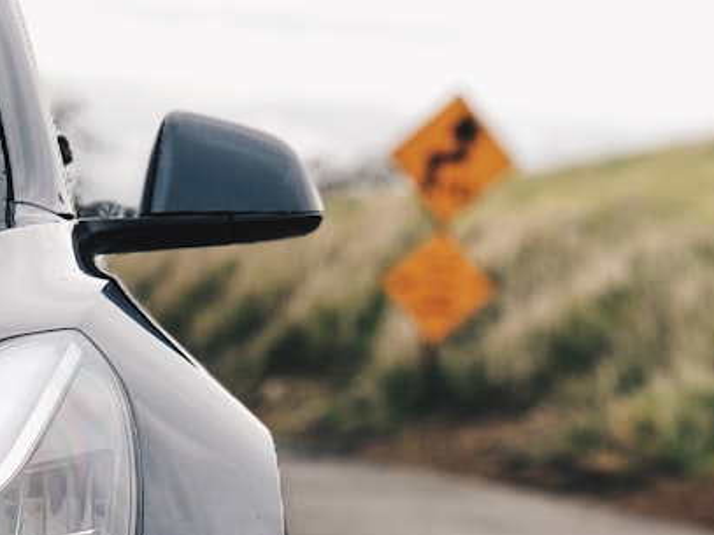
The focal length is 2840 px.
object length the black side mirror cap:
21 cm.
